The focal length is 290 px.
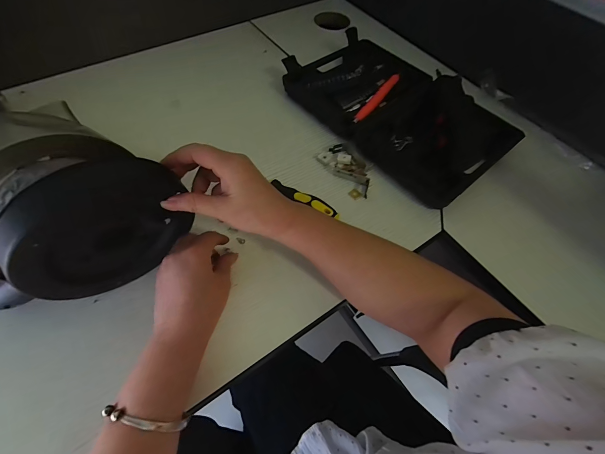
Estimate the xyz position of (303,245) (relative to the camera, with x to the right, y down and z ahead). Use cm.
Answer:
(0.1, 1.8, 28.4)

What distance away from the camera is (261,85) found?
52.9 cm

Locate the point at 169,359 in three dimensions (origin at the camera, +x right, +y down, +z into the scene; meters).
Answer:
(-0.104, 0.104, 0.231)

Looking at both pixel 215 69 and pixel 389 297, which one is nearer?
pixel 389 297

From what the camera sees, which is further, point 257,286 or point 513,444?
point 257,286

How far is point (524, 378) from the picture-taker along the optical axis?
0.705 feet

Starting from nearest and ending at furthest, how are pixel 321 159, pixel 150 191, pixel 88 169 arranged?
pixel 88 169 → pixel 150 191 → pixel 321 159

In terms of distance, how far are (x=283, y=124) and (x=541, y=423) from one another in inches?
17.47

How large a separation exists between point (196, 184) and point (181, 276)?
0.10 m

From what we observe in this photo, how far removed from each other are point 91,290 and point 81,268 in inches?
1.50

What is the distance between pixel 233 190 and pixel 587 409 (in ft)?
0.95

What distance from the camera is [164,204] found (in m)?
0.27

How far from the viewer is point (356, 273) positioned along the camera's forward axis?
0.954 ft

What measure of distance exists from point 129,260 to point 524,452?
35.3 centimetres

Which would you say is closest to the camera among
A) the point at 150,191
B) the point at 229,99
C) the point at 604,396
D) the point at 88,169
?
the point at 604,396

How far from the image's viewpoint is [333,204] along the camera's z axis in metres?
0.40

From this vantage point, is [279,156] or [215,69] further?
[215,69]

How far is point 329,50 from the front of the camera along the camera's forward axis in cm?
55.4

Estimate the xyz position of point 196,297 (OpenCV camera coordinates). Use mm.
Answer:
(-93, 62, 257)

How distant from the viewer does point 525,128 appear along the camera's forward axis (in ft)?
1.67

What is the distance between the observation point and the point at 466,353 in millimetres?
236

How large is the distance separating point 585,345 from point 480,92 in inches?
18.88

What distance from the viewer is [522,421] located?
20.3 cm
